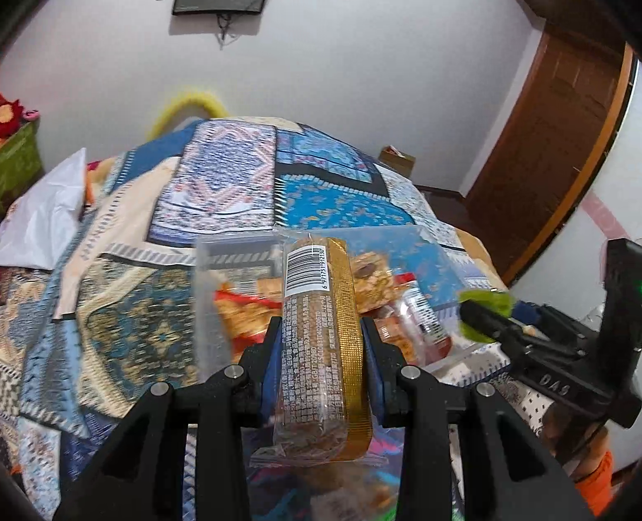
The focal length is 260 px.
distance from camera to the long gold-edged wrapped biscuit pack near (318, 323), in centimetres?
Around 10.2 centimetres
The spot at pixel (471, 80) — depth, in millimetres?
Around 1165 millimetres
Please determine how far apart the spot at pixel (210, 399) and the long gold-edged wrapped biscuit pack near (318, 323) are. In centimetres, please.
Around 5.3 centimetres
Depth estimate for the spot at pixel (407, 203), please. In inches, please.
Around 19.5 inches
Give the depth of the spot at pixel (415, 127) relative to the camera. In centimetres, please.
Around 141.0 centimetres
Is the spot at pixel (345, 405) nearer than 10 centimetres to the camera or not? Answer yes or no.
Yes
